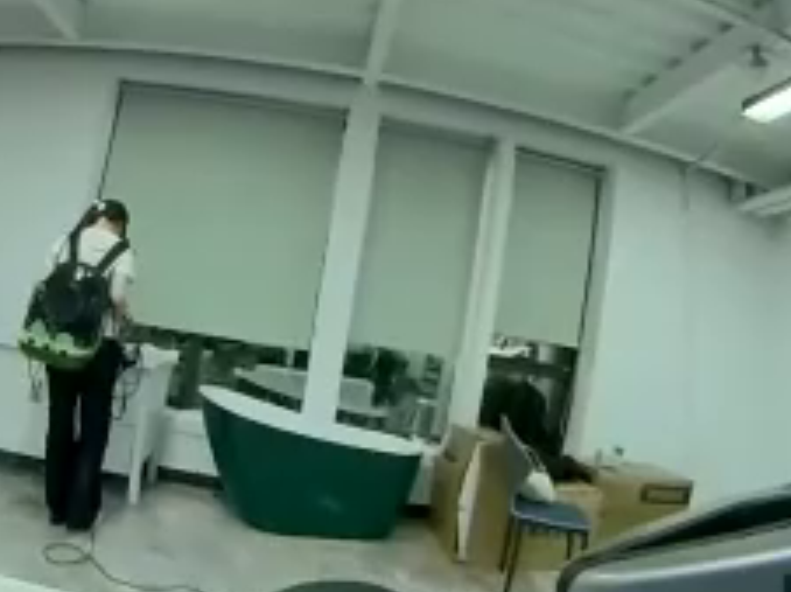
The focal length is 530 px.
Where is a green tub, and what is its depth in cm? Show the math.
Position in the image: (299, 478)
Edges: (211, 451), (403, 503)
Size in pixels = √((403 − 211)² + (503 − 451)²) = 199 px
True size ≈ 102.8 cm
Distance = focal length × true size / size in pixels = 530 × 102.8 / 199 = 273.8 cm
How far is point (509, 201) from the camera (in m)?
3.263
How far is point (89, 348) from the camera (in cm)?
205.8
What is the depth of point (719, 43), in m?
2.066
